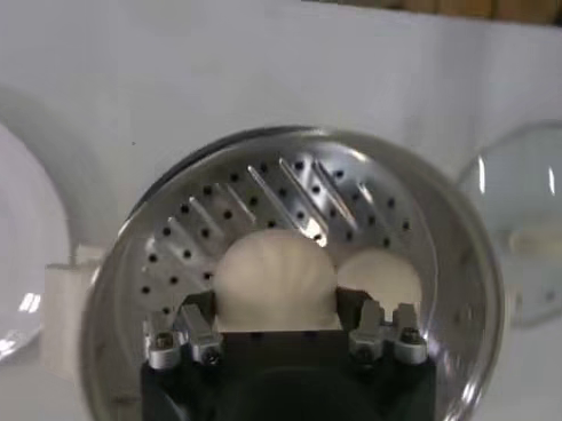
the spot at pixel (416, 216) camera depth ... 0.322 meters.
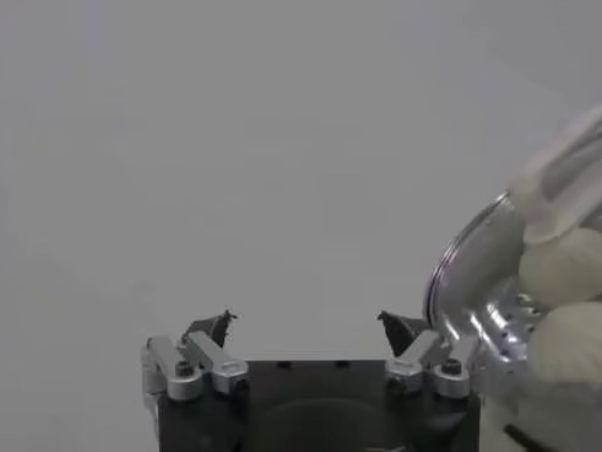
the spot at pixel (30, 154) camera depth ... 0.528 meters.
